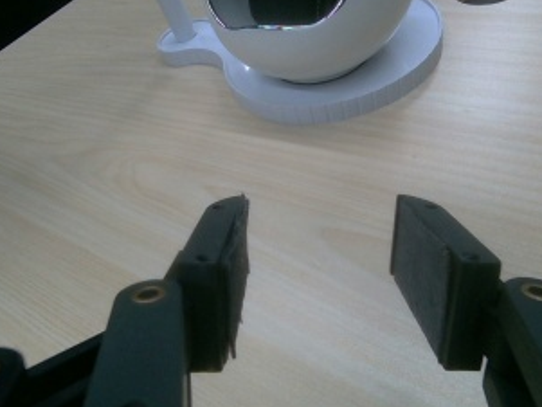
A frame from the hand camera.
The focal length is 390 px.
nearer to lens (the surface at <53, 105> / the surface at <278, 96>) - The surface at <278, 96>
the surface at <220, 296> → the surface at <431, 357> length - 11.8 cm
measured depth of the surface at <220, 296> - 7.3 cm
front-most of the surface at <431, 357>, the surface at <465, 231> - The surface at <465, 231>
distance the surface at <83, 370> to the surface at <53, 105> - 39.1 cm
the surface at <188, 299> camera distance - 7.2 cm
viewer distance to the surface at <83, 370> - 6.5 cm
